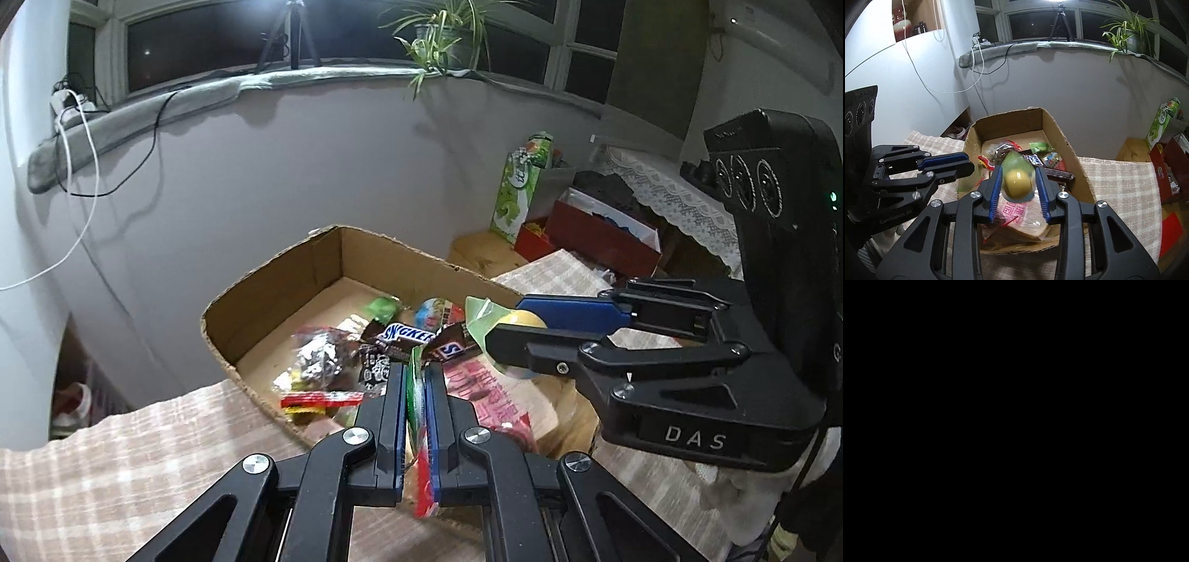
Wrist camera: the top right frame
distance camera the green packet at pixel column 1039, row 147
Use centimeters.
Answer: 25.7 cm
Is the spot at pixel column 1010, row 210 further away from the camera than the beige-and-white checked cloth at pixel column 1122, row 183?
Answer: no
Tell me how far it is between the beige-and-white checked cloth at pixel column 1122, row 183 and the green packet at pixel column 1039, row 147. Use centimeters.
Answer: 18.5 cm
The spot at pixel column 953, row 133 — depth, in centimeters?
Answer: 79.7 cm
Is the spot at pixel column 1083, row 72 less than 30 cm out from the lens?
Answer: no
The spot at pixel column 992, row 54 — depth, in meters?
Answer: 0.517 m
